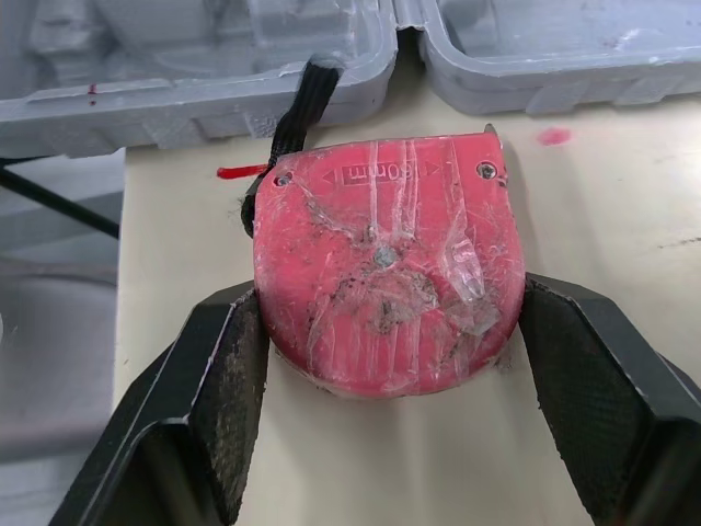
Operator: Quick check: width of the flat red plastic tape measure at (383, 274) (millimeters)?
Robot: 57 millimeters
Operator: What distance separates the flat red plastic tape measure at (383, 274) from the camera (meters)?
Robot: 0.086 meters
